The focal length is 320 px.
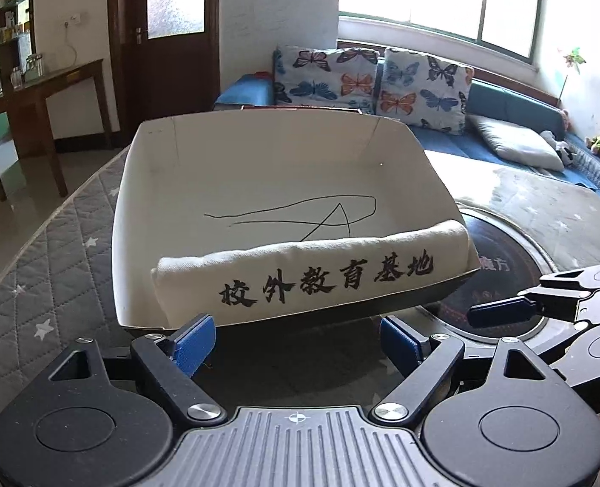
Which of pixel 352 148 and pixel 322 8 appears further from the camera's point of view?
pixel 322 8

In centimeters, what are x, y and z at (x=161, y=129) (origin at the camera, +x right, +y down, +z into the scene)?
(-13.6, -11.2, 28.3)

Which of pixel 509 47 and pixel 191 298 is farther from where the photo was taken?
pixel 509 47

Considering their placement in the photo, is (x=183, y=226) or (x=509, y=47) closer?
(x=183, y=226)

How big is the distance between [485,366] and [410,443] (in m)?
0.046

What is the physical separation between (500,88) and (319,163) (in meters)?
2.326

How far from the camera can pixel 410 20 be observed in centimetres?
224.6

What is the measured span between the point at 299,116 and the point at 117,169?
1.169 ft

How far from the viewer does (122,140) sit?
223.0 cm

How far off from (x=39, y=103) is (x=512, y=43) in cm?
391.1

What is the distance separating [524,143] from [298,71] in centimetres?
142.5

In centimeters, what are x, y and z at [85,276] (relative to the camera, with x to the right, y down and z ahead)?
(-22.8, 3.4, 28.7)

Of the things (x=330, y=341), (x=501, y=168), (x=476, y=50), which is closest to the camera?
(x=330, y=341)

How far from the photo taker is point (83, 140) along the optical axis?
2205 millimetres

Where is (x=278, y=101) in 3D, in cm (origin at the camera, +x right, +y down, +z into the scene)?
(-12.0, -81.8, 173.5)

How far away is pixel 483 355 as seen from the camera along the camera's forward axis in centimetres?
8.0

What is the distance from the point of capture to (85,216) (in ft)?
1.234

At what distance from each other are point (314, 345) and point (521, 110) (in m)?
2.518

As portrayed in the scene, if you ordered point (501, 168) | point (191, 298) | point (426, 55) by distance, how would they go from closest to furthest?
point (191, 298)
point (501, 168)
point (426, 55)

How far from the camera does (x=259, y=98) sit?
1372 mm

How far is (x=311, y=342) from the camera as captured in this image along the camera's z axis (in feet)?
0.806

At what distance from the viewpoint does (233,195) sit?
310 mm

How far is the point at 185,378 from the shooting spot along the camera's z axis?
70 millimetres
